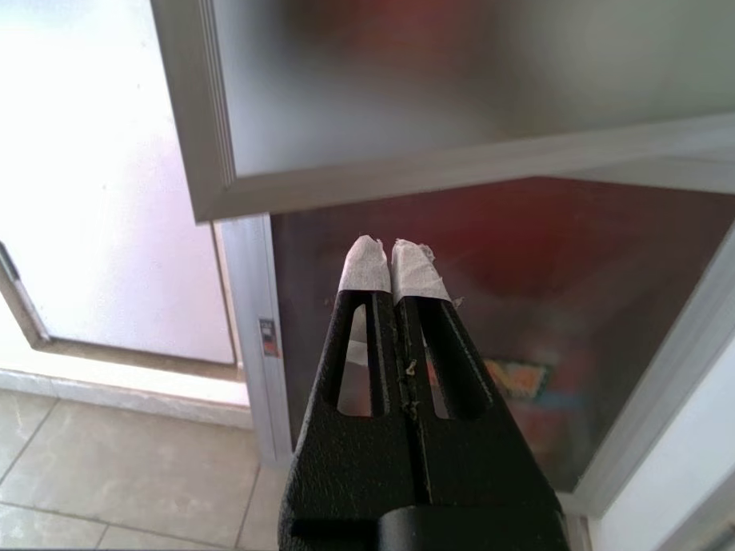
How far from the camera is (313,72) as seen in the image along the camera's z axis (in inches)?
12.79

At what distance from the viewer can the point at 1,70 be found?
2.726 ft

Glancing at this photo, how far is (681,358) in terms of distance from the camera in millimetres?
736

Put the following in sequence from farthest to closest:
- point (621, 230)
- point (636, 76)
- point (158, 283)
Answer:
point (158, 283) → point (621, 230) → point (636, 76)

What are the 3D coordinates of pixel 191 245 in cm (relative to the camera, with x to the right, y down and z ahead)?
(-34.8, -5.9, 100.8)

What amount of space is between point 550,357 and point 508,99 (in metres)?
0.495

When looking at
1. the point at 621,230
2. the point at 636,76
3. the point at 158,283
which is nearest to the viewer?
the point at 636,76

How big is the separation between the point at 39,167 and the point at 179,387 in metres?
0.599

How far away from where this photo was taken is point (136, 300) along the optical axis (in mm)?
1135

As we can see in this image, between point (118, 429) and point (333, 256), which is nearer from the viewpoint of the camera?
point (333, 256)

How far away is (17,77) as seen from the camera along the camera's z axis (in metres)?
0.835

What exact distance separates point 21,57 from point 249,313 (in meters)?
0.563

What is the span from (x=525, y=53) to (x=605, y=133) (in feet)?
0.373

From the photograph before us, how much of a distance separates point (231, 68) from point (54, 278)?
3.410 ft

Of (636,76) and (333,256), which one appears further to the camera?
(333,256)

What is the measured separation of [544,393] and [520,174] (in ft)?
1.667

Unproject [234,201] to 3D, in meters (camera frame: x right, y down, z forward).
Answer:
(-0.094, -0.052, 0.362)

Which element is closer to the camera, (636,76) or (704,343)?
(636,76)

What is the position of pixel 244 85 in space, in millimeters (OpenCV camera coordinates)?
(-76, -117, 316)

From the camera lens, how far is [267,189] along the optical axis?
0.365m

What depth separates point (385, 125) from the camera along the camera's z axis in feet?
1.195

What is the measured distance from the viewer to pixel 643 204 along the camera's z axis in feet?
1.942

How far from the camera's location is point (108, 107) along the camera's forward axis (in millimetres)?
848
